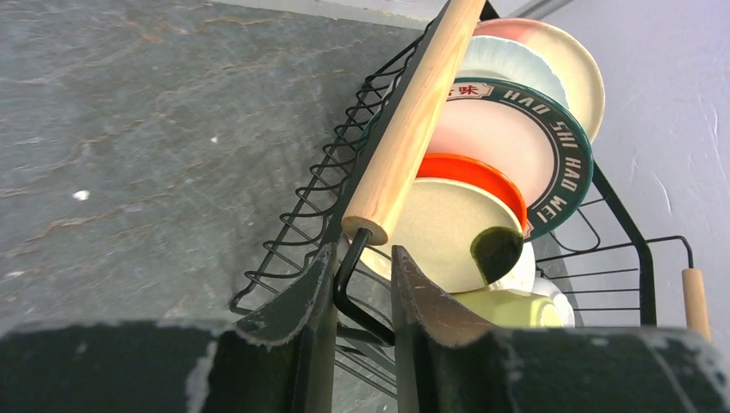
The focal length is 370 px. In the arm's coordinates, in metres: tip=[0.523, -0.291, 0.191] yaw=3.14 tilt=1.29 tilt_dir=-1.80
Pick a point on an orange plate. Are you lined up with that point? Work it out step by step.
Orange plate: at (460, 168)
Going straight down, the gripper lands at: (224, 292)
Gap right in the picture ≈ 0.142 m
Gap up in the picture ≈ 0.098 m
Picture right, in the arm's axes = (cos(yaw), sin(yaw)) = (cos(3.14), sin(3.14)) = (-1.000, 0.002)
Picture up, in the arm's axes = (-sin(yaw), cos(yaw)) = (-0.002, -1.000)
Move = gap right · picture right + gap up · picture up = 0.142 · (-1.000, 0.002) + 0.098 · (-0.002, -1.000) = (-0.142, -0.098) m
Goal = tip + move = (0.523, -0.291) + (-0.142, -0.098) = (0.381, -0.389) m
Length of the move = √((-0.142)² + (-0.098)²) = 0.173 m
Lined up (within 0.02 m)? 0.173 ≥ 0.02, so no
